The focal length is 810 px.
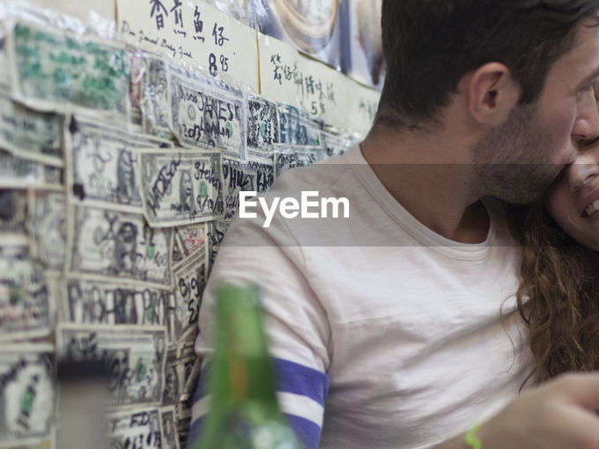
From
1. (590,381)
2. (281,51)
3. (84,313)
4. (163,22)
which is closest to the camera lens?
(590,381)

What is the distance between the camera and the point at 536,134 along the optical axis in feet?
4.58

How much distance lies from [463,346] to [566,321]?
20cm

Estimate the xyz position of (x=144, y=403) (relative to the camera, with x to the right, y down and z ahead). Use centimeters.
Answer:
(-21, 25, 115)

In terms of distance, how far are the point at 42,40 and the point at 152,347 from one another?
0.44m

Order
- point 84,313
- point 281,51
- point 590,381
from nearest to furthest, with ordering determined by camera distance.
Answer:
point 590,381, point 84,313, point 281,51

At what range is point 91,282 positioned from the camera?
41.0 inches

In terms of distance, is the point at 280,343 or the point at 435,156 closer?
the point at 280,343

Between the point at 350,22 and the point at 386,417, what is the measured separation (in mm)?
1036

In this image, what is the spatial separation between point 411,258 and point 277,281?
27 centimetres

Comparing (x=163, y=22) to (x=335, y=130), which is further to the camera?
(x=335, y=130)

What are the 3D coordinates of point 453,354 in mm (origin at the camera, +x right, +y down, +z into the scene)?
(264, 222, 1366)

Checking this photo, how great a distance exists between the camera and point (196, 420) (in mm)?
1150

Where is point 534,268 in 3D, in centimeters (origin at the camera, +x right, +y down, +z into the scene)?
(44, 8, 148)

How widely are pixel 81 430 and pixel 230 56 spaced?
939 millimetres

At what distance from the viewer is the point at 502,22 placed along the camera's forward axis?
4.42 feet

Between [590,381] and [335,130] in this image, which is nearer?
[590,381]

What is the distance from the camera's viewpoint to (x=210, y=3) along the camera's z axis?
1.36m

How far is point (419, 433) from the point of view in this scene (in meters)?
1.32

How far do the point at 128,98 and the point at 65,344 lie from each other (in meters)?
0.35

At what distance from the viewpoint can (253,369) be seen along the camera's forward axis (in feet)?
2.18

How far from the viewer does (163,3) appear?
4.05 feet

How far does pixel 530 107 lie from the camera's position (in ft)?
4.54
